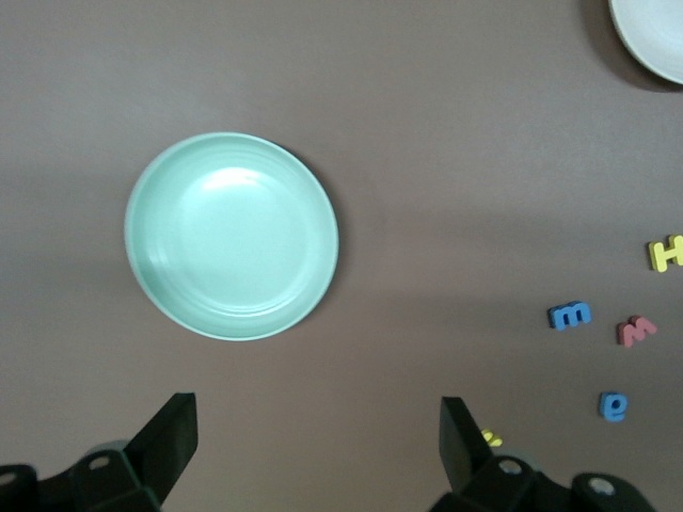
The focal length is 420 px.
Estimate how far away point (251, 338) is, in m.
0.411
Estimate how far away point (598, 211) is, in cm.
41.2
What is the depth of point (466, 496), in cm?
8.9
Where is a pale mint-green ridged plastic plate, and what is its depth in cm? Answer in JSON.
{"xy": [233, 237], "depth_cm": 41.3}
